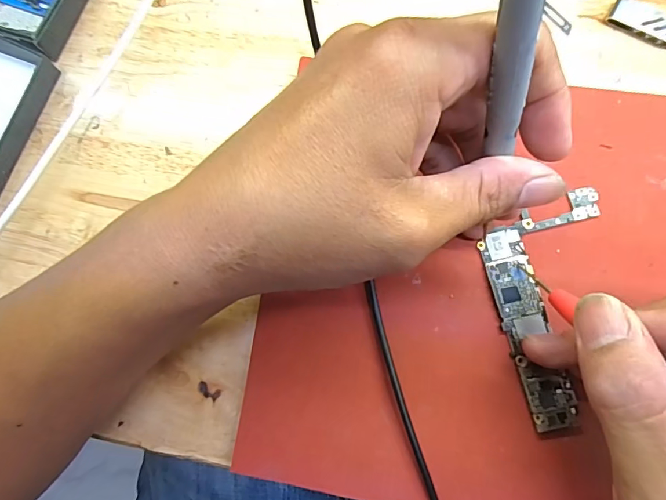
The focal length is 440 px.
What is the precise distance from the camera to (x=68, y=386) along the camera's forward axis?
13.6 cm

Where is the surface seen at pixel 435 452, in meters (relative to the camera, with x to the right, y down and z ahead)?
(0.042, 0.085, 0.186)

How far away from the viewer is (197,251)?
4.87 inches

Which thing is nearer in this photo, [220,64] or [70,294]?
[70,294]

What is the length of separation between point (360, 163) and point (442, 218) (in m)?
0.03

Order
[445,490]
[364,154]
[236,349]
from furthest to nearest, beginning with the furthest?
1. [236,349]
2. [445,490]
3. [364,154]

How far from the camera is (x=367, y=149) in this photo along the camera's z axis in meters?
0.12

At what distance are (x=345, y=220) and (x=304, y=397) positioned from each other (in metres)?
0.10

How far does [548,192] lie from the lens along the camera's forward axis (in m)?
0.15

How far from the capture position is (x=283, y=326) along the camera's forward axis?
0.19 metres

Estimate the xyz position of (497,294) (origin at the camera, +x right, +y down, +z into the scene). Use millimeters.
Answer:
(70, 19, 194)

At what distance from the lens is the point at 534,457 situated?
18.6cm

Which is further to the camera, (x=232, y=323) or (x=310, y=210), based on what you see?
(x=232, y=323)

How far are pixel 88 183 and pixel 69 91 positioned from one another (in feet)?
0.17

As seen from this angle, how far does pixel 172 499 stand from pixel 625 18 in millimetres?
418

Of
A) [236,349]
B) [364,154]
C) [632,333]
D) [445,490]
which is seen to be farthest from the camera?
[236,349]

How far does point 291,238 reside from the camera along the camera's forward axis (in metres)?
0.12

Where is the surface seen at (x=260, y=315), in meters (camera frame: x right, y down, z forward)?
(-0.033, 0.030, 0.197)

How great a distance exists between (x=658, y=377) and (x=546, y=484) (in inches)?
3.16

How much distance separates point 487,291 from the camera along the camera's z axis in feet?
0.64

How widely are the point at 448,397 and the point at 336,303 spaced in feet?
0.20

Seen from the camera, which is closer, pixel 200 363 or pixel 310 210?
pixel 310 210

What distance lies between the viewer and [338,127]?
11.7 centimetres
